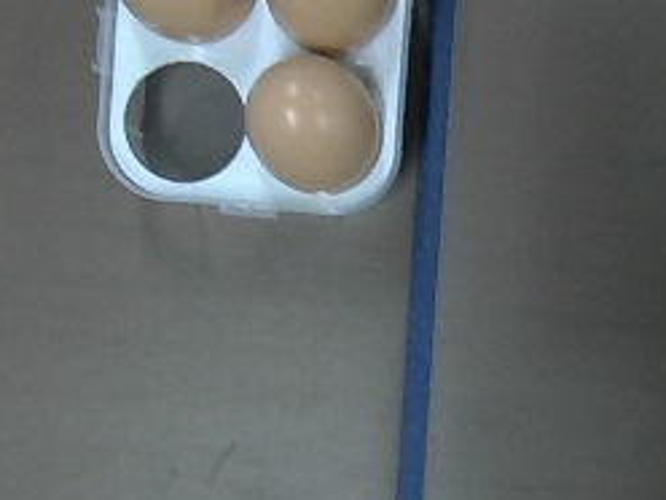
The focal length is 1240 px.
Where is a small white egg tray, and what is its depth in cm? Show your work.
Pixel: (132, 49)
Endpoints: (100, 43), (403, 67)
Size in pixels = sqrt((403 - 100)^2 + (67 - 43)^2) = 304 px
Real size ≈ 10.3 cm
Depth = focal length * real size / size in pixels = 1240 * 10.3 / 304 = 42.0 cm
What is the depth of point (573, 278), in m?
0.442
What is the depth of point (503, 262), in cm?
44.3
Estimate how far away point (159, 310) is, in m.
0.447
